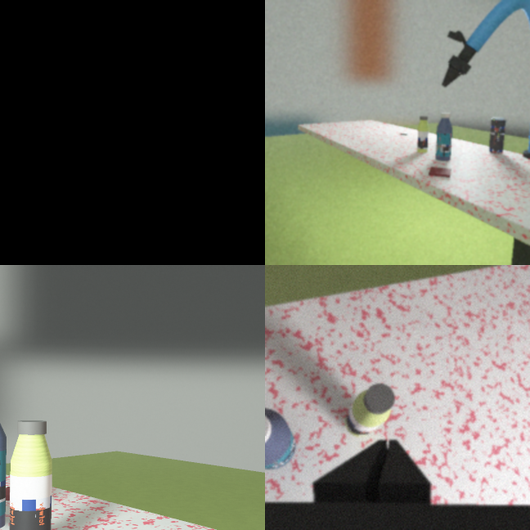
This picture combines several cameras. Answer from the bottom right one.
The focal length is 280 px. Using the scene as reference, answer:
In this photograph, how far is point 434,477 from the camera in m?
0.415

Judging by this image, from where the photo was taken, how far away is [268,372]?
0.389 metres

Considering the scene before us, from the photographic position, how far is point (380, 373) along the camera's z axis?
434mm

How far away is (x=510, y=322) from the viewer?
538mm

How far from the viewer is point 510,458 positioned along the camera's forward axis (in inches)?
18.06

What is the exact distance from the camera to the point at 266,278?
1179 mm

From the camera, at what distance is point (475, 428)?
45.5 cm

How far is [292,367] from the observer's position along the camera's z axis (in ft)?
1.311
